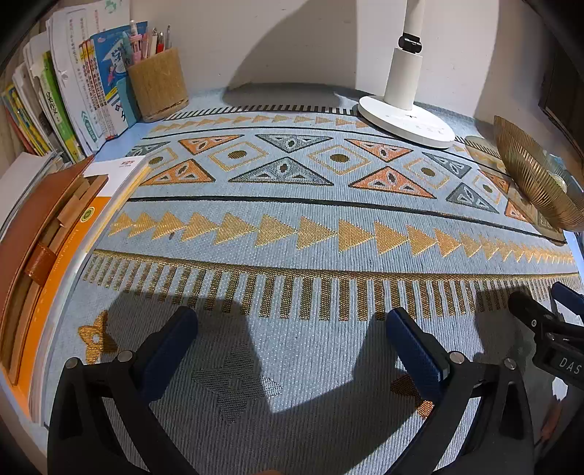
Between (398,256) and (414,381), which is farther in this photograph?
(398,256)

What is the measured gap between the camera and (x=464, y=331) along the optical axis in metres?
0.10

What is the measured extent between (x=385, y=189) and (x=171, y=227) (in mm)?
173

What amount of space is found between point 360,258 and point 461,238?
97mm

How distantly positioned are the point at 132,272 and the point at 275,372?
11.3 centimetres

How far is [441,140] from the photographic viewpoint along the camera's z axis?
0.713ft

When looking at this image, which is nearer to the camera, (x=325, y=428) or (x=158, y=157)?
(x=325, y=428)

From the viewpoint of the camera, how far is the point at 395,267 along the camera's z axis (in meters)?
0.13

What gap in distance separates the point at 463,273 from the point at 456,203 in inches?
3.18

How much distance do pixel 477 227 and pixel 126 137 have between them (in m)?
0.48

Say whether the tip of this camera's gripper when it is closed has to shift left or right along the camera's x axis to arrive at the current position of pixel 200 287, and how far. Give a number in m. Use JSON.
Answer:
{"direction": "left", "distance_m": 0.051}

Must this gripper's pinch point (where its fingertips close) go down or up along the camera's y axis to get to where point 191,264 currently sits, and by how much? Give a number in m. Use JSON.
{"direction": "up", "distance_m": 0.022}

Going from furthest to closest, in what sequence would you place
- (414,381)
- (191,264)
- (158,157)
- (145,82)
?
1. (145,82)
2. (158,157)
3. (191,264)
4. (414,381)

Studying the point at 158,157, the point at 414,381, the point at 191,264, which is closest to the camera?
the point at 414,381

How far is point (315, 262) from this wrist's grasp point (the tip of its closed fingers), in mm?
28

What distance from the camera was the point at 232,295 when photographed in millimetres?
120

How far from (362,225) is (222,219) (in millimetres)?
98

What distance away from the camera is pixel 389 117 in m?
0.24

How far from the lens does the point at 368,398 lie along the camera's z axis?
0.09 m

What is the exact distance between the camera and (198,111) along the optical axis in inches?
11.45

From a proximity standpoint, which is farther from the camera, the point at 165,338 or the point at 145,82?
the point at 145,82

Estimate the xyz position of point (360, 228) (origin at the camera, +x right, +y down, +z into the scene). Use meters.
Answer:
(0.049, -0.011, 0.148)

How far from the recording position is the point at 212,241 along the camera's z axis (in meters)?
0.14

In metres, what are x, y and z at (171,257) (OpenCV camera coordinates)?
(-0.078, 0.009, 0.133)

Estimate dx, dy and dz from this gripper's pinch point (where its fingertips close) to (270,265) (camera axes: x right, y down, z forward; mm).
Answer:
(-11, -22, 1)

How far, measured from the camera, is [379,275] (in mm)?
126

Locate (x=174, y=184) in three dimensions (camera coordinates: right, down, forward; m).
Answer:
(-0.104, -0.054, 0.179)
